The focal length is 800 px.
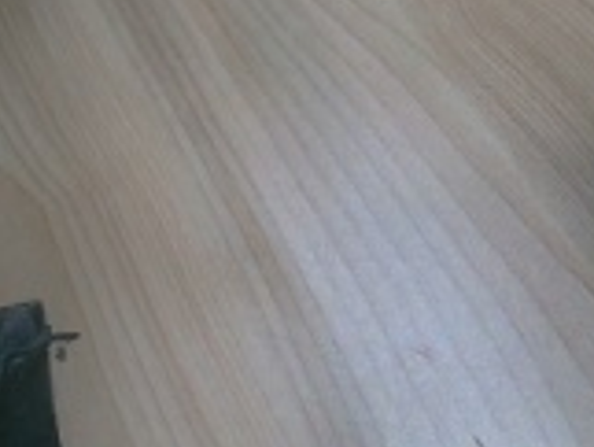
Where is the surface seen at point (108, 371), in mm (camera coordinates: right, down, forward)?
(-45, 35, 190)

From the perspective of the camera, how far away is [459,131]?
22.4cm

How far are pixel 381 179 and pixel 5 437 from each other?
15.2 cm

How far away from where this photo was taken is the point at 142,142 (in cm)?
22.7

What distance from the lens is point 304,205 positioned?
213 millimetres

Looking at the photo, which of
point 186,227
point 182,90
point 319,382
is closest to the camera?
point 319,382

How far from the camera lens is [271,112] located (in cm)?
23.1

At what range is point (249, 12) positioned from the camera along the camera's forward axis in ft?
0.829

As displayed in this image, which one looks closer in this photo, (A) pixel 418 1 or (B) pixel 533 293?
(B) pixel 533 293

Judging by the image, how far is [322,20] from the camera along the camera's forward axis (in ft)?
0.818

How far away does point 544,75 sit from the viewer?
234 mm

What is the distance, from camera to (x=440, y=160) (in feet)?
0.719

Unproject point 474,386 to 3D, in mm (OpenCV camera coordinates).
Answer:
(41, 38, 184)

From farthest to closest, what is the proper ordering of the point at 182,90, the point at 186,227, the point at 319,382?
the point at 182,90
the point at 186,227
the point at 319,382

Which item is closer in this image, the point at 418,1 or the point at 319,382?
the point at 319,382

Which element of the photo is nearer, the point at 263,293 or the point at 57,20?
the point at 263,293

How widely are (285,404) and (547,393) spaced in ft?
0.199

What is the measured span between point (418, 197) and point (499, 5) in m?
0.075

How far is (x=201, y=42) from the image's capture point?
0.809ft

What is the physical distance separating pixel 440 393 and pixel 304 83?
0.329 ft

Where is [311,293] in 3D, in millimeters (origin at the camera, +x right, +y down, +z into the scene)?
(4, 18, 199)

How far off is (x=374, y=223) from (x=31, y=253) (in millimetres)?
89

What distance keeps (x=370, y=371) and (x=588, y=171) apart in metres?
0.082
